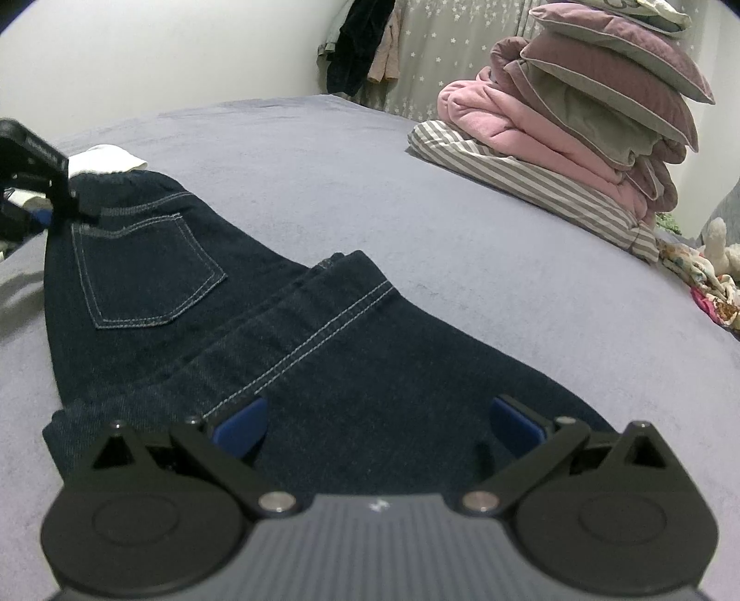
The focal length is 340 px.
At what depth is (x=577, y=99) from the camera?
574 millimetres

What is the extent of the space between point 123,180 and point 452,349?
0.366 metres

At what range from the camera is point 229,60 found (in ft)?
4.757

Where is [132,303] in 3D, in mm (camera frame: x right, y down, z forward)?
(-167, -9, 191)

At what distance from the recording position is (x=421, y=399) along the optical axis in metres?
0.173

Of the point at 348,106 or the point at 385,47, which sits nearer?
the point at 348,106

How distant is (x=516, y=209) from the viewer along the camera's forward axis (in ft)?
1.930

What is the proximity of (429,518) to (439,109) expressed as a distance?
895mm

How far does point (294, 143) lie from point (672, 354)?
758mm

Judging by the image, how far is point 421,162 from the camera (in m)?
0.706

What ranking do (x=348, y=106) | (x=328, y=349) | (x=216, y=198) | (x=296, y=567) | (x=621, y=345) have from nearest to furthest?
1. (x=296, y=567)
2. (x=328, y=349)
3. (x=621, y=345)
4. (x=216, y=198)
5. (x=348, y=106)

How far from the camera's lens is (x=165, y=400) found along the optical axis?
14.1 centimetres

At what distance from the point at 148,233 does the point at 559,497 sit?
12.72 inches

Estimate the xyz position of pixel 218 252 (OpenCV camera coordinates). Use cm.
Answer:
(-12.7, -5.1, 25.0)

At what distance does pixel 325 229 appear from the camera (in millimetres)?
354

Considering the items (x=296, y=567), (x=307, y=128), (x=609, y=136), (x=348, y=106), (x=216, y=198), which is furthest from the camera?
(x=348, y=106)

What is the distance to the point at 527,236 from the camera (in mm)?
481

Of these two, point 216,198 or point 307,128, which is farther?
point 307,128

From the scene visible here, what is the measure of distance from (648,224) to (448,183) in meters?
0.539

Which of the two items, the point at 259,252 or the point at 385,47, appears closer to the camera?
the point at 259,252

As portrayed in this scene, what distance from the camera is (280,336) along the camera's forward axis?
17.9cm

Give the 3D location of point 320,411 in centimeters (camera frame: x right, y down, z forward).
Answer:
(-2.8, 4.5, 15.9)

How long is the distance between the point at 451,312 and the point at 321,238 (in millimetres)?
150
